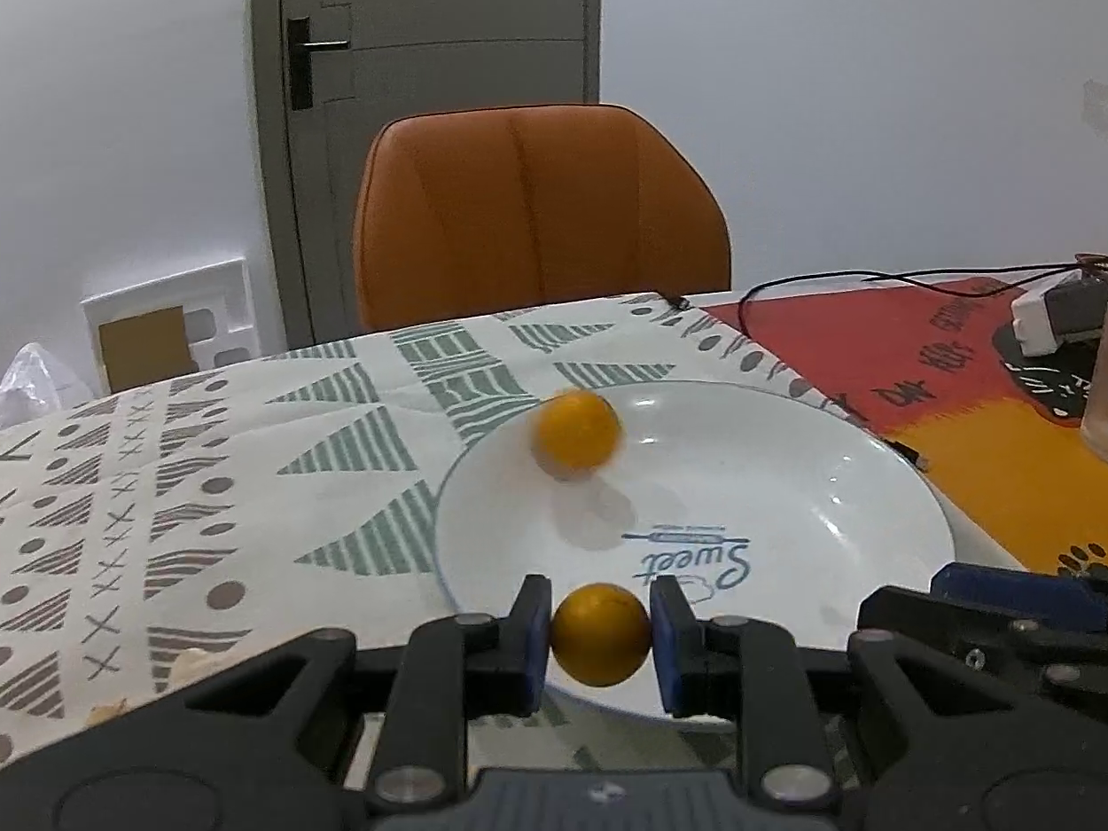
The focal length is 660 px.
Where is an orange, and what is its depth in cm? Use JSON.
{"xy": [573, 428], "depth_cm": 30.0}
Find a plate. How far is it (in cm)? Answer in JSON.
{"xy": [776, 508], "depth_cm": 30.2}
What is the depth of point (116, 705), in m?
0.189
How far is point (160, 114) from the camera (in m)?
1.157
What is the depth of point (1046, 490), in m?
0.334
